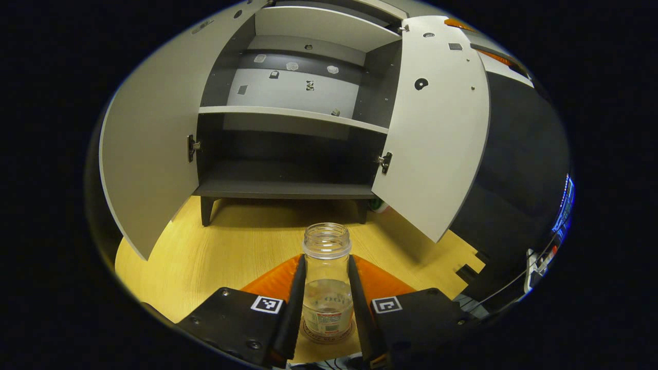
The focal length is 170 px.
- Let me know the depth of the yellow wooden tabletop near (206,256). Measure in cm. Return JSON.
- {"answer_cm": 24.3}
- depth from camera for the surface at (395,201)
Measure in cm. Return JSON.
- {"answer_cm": 34.0}
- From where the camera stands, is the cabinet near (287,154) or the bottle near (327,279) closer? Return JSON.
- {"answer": "bottle"}
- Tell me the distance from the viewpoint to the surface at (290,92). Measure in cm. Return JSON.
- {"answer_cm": 47.1}
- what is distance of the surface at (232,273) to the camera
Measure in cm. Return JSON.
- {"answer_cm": 23.1}
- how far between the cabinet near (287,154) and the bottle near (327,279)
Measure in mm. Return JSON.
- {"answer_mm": 505}
